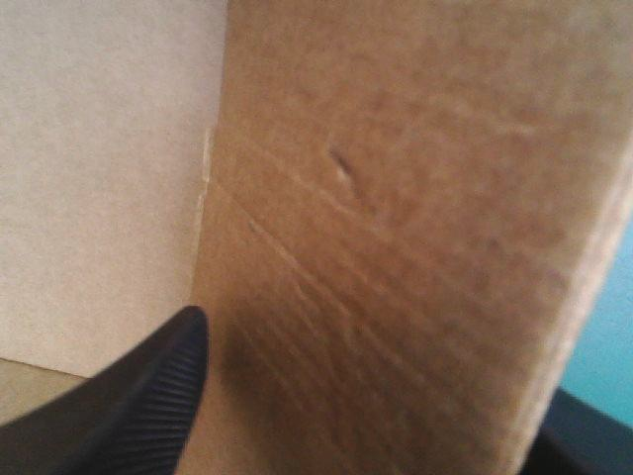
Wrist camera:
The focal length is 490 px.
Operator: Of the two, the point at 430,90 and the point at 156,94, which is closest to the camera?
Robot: point at 430,90
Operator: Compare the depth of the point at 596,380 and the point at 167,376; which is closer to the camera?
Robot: point at 167,376
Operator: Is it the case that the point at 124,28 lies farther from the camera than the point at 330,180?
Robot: Yep
